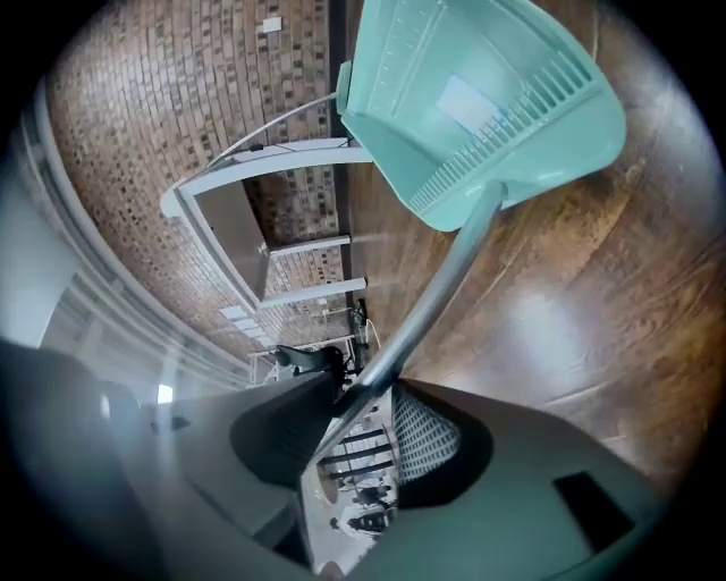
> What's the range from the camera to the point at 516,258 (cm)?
15 cm.
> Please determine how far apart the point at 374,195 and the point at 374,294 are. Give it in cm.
49 cm.
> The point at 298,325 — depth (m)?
2.24 m.
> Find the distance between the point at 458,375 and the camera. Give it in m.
0.29 m.
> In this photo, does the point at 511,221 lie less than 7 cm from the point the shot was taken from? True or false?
False.
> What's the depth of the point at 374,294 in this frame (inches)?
36 in.
